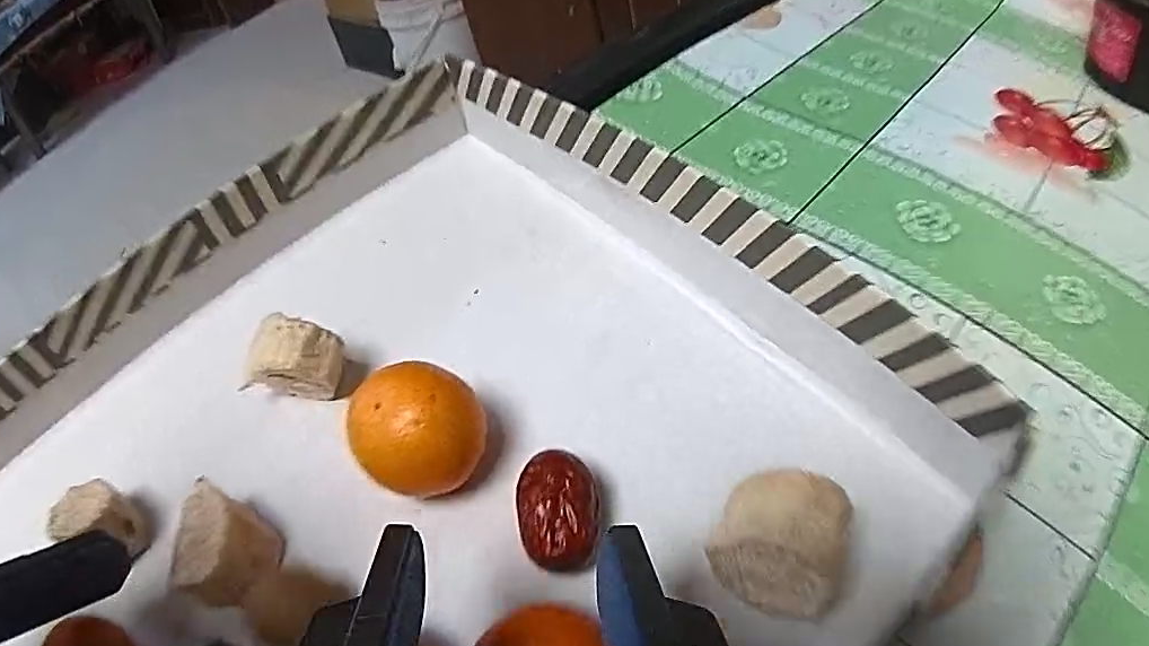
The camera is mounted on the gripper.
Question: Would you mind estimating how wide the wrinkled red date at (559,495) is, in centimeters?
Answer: About 1.9 centimeters

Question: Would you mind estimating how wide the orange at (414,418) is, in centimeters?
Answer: About 3.3 centimeters

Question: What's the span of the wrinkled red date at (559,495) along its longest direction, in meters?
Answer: About 0.028 meters

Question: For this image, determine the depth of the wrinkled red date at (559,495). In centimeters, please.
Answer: About 15.4 centimeters

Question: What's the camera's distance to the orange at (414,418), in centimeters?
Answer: About 15.8 centimeters

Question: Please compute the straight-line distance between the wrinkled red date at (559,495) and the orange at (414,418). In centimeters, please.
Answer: About 3.7 centimeters

